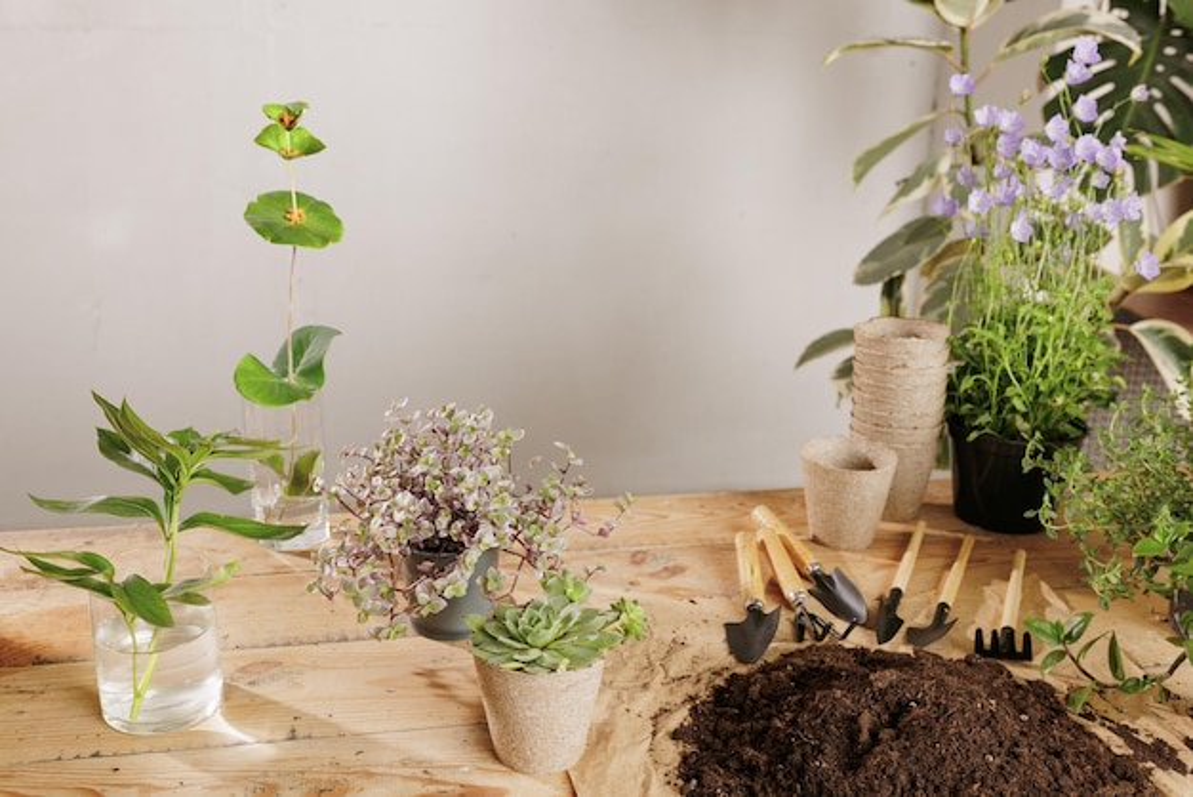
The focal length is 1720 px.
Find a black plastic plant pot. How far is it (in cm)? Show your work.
Position in the image: (995, 483)
Edge pixels: (950, 424), (1031, 532)
Apparent size = sqrt((1031 - 950)^2 + (532 - 424)^2) = 135 px
Real size ≈ 11.6 cm
Depth = focal length * real size / apparent size = 1720 * 11.6 / 135 = 147.8 cm
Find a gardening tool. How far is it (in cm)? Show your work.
Position in the image: (755, 611)
Edge pixels: (749, 532), (751, 662)
Apparent size = sqrt((751 - 749)^2 + (662 - 532)^2) = 130 px
Real size ≈ 9.4 cm
Depth = focal length * real size / apparent size = 1720 * 9.4 / 130 = 124.4 cm
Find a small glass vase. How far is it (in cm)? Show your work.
Position in the image: (157, 656)
Edge pixels: (155, 550), (157, 733)
Apparent size = sqrt((157 - 155)^2 + (733 - 550)^2) = 183 px
Real size ≈ 12.1 cm
Depth = focal length * real size / apparent size = 1720 * 12.1 / 183 = 113.7 cm
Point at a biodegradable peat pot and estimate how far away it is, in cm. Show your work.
Position in the image: (538, 714)
Edge pixels: (485, 708), (591, 721)
Apparent size = sqrt((591 - 485)^2 + (721 - 708)^2) = 107 px
Real size ≈ 6.8 cm
Depth = focal length * real size / apparent size = 1720 * 6.8 / 107 = 109.3 cm
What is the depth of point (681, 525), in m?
1.467
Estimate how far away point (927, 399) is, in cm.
144.8
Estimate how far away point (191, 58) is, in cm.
192.7
